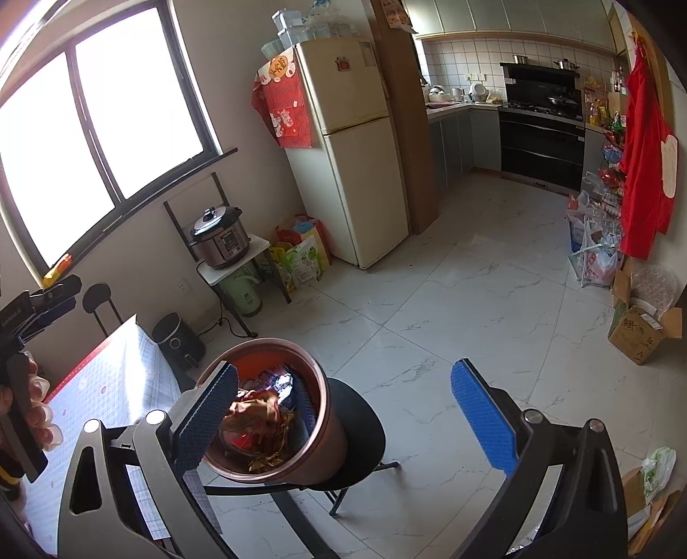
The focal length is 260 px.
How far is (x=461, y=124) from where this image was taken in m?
2.130

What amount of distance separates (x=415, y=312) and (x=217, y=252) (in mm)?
1061

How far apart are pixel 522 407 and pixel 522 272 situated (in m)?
0.859

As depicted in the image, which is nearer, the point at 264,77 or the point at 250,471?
the point at 250,471

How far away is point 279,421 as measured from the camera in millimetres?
391

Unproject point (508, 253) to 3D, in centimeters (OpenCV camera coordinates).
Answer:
(109.5, -21.7, 148.6)

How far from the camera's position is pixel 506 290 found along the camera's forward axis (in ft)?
4.185

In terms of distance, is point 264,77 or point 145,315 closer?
point 264,77

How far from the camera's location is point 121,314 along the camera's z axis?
1.218m

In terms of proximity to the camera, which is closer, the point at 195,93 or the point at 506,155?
the point at 195,93

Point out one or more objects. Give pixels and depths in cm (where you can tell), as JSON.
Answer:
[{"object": "black stool", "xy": [359, 430], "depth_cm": 54.2}, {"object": "table", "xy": [114, 379]}]

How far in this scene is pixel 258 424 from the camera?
13.82 inches

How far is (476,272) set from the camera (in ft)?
4.711

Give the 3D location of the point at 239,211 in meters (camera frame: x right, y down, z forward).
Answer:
(-0.546, -0.394, 1.293)

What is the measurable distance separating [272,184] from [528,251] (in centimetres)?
179.7

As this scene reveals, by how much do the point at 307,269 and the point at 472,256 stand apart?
106.9 centimetres

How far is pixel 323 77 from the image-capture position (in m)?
0.956

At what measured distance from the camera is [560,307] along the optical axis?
1.071 metres
